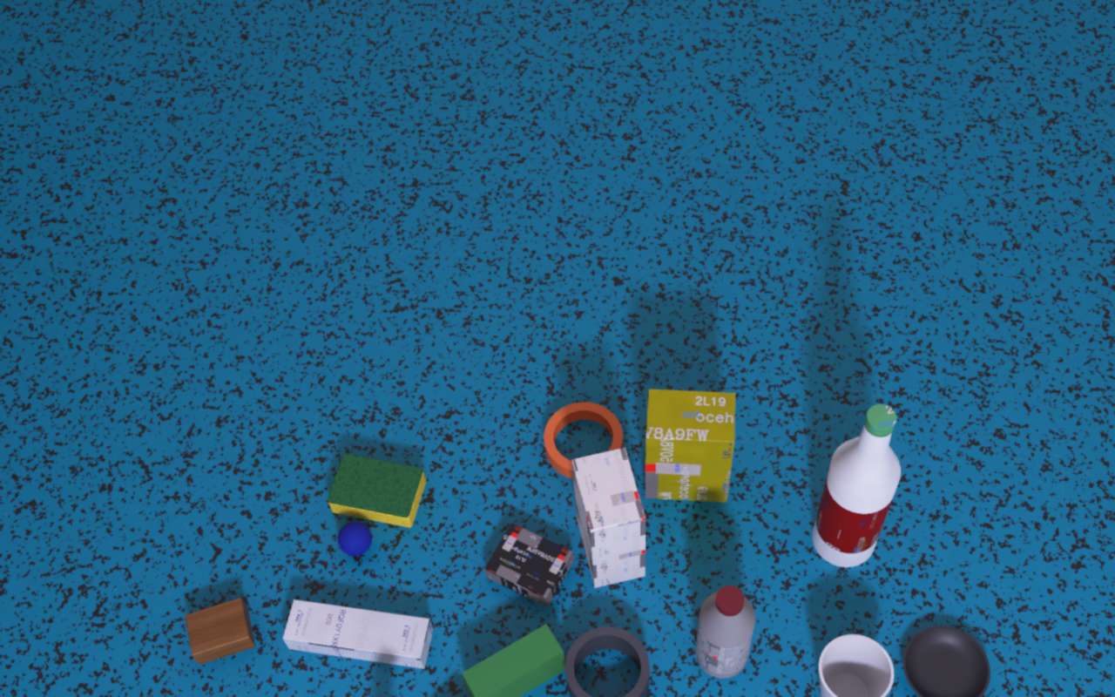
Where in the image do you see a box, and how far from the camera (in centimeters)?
(610,517), 147.5 centimeters

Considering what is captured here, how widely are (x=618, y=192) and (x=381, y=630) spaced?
733 mm

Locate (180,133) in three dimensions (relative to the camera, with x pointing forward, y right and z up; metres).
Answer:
(2.035, -0.576, 0.328)

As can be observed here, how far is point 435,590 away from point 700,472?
352mm

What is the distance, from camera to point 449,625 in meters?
1.591

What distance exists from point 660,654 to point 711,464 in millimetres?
230

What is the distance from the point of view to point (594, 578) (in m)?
1.583

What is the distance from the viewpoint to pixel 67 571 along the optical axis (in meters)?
1.655

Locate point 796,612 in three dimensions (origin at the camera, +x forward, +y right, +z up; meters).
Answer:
(1.577, 0.283, -0.313)

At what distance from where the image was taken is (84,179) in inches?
78.57

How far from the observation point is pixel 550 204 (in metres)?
1.925

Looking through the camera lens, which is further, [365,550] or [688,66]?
[688,66]

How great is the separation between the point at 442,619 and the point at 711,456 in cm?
37.6

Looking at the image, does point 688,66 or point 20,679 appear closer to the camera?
point 20,679

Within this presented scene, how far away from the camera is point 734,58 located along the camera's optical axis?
2059 millimetres

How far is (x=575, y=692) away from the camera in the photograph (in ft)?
4.891

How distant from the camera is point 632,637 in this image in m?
1.521

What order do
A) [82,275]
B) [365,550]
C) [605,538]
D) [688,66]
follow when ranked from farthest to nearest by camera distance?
[688,66] > [82,275] > [365,550] > [605,538]
